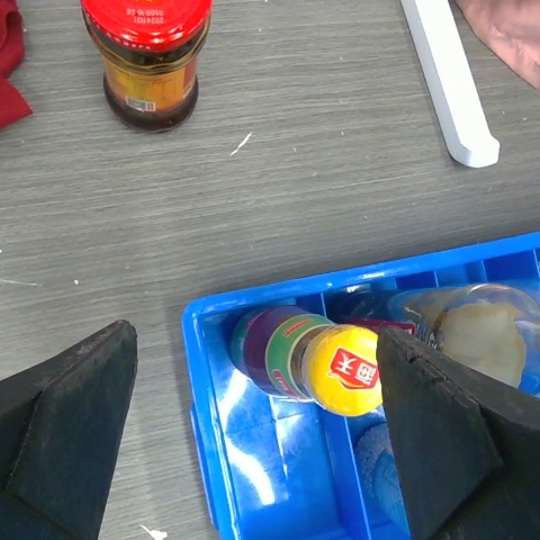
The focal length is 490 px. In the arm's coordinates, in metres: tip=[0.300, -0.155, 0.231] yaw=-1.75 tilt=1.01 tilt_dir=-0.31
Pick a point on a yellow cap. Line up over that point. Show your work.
Yellow cap: pixel (341, 370)
Where the gripper would land: (199, 333)
Offset right in the image ≈ 0.036 m
Offset up in the image ≈ -0.014 m
Image right, in the arm's axes = (cos(yaw), sin(yaw)) = (cos(-1.75), sin(-1.75)) = (-0.178, -0.984)
Image up, in the arm's axes = (-sin(yaw), cos(yaw)) = (0.984, -0.178)
Move = offset right · image right + offset up · image up = 0.036 · (-0.178, -0.984) + (-0.014) · (0.984, -0.178) = (-0.020, -0.033) m
New position = tip + move = (0.300, -0.155) + (-0.020, -0.033) = (0.280, -0.188) m
Distance to move = √((-0.020)² + (-0.033)²) = 0.039 m
Lined up already (within 0.02 m)? 0.039 ≥ 0.02, so no
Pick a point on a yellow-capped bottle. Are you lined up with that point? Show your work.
Yellow-capped bottle: pixel (304, 357)
Where the gripper would land: (199, 333)
Offset right in the image ≈ 0.026 m
Offset up in the image ≈ -0.009 m
Image right, in the arm's axes = (cos(yaw), sin(yaw)) = (cos(-1.75), sin(-1.75)) = (-0.178, -0.984)
Image up, in the arm's axes = (-sin(yaw), cos(yaw)) = (0.984, -0.178)
Move = offset right · image right + offset up · image up = 0.026 · (-0.178, -0.984) + (-0.009) · (0.984, -0.178) = (-0.013, -0.024) m
New position = tip + move = (0.300, -0.155) + (-0.013, -0.024) = (0.287, -0.179) m
Distance to move = √((-0.013)² + (-0.024)²) = 0.027 m
Lined up (within 0.02 m)? 0.027 ≥ 0.02, so no
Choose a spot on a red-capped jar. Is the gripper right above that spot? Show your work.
Red-capped jar: pixel (149, 33)
Where the gripper would land: (199, 333)
Offset right in the image ≈ -0.037 m
Offset up in the image ≈ 0.143 m
Image right, in the arm's axes = (cos(yaw), sin(yaw)) = (cos(-1.75), sin(-1.75)) = (-0.178, -0.984)
Image up, in the arm's axes = (-sin(yaw), cos(yaw)) = (0.984, -0.178)
Move = offset right · image right + offset up · image up = -0.037 · (-0.178, -0.984) + 0.143 · (0.984, -0.178) = (0.147, 0.011) m
New position = tip + move = (0.300, -0.155) + (0.147, 0.011) = (0.447, -0.144) m
Distance to move = √(0.147² + 0.011²) = 0.147 m
Lined up (within 0.02 m)? 0.147 ≥ 0.02, so no
